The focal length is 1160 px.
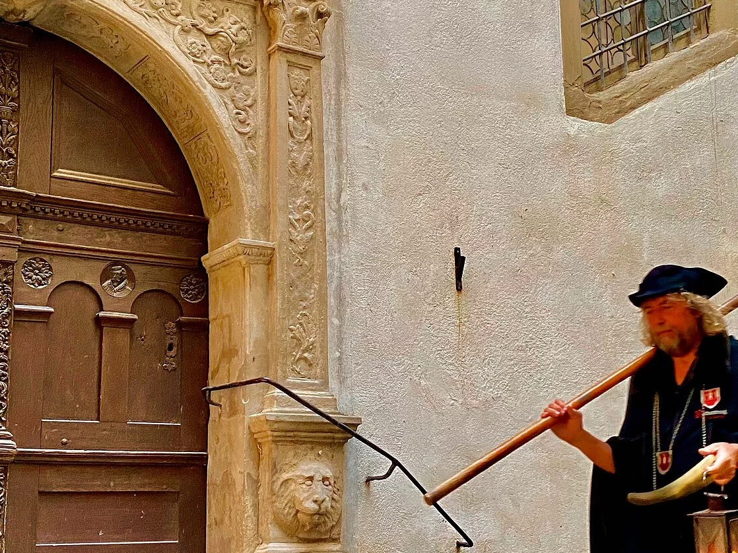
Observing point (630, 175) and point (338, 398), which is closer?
point (338, 398)

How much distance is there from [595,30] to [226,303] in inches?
102

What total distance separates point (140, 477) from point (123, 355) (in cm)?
49

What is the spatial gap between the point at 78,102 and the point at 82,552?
1775 millimetres

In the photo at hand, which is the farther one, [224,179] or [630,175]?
[630,175]

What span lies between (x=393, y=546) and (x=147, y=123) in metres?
2.00

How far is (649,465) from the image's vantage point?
3.28 m

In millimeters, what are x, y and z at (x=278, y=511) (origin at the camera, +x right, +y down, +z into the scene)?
(-339, 880, 4327)

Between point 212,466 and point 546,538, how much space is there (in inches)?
59.0

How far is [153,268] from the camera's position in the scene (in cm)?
474

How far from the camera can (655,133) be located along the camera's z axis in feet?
18.9

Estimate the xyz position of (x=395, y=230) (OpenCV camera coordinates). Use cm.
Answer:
(11, -19, 487)

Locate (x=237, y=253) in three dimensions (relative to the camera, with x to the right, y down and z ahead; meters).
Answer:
(-0.51, -0.09, 4.53)

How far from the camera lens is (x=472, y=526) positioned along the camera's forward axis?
4812 millimetres

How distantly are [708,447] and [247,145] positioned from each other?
2.38 m

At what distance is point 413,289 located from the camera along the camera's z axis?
4861mm

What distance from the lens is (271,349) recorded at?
14.7 ft

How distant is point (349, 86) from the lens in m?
4.89

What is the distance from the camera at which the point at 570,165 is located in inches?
214

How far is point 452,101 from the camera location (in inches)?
203
